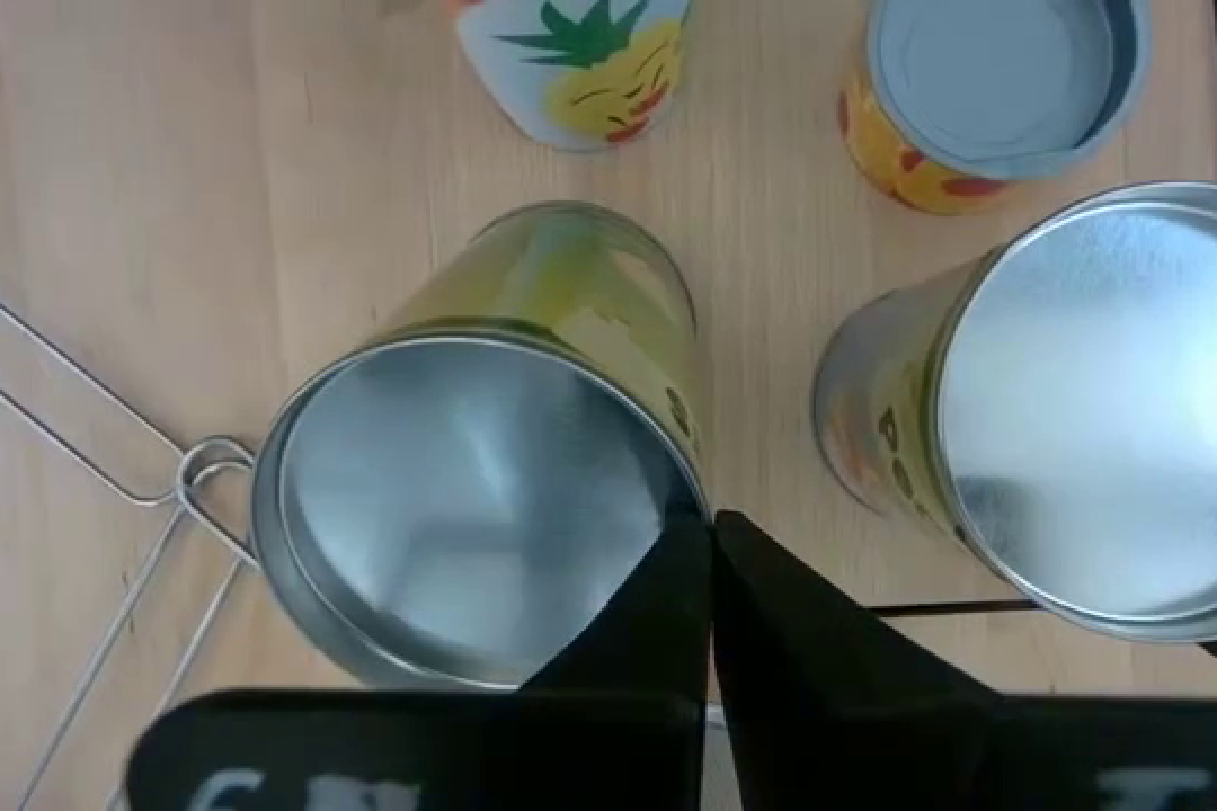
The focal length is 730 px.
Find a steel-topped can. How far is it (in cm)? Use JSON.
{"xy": [1125, 406], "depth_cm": 10.6}
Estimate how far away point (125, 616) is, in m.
0.260
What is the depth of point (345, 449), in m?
0.122
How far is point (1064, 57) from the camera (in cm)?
17.7
